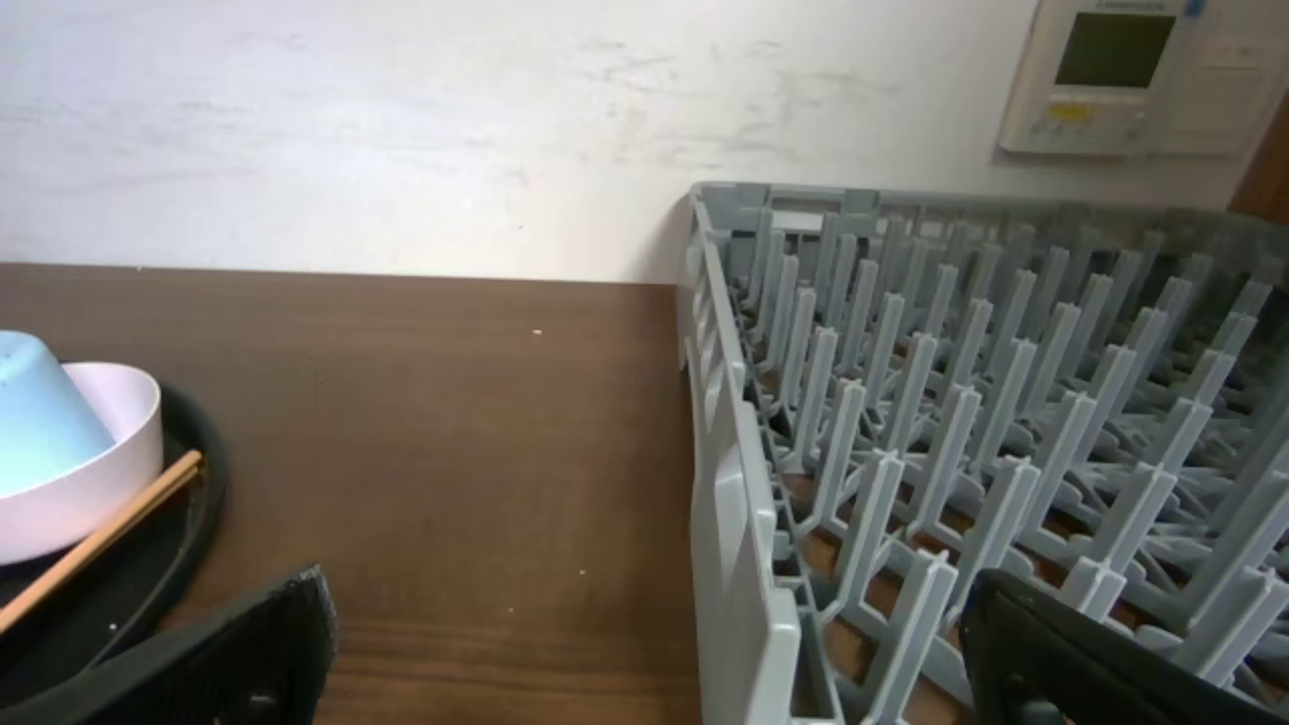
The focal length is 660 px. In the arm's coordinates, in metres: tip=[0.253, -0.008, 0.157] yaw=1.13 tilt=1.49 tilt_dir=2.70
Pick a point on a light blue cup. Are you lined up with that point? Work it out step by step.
Light blue cup: at (55, 436)
Spot straight below the gripper: below the image
Error right in the image: about -0.273 m
Error up in the image: about 0.181 m
Image right, in the arm's axes = (cos(yaw), sin(yaw)) = (cos(1.13), sin(1.13)) = (0.427, 0.904)
Image up, in the arm's axes = (-sin(yaw), cos(yaw)) = (-0.904, 0.427)
Move = error right * image right + error up * image up = -0.273 * (0.427, 0.904) + 0.181 * (-0.904, 0.427) = (-0.280, -0.170) m
New position = tip + move = (0.253, -0.008) + (-0.280, -0.170) = (-0.027, -0.178) m
Length of the move = sqrt((-0.280)^2 + (-0.170)^2) = 0.328 m
Lined up (within 0.02 m)? 0.328 >= 0.02, so no
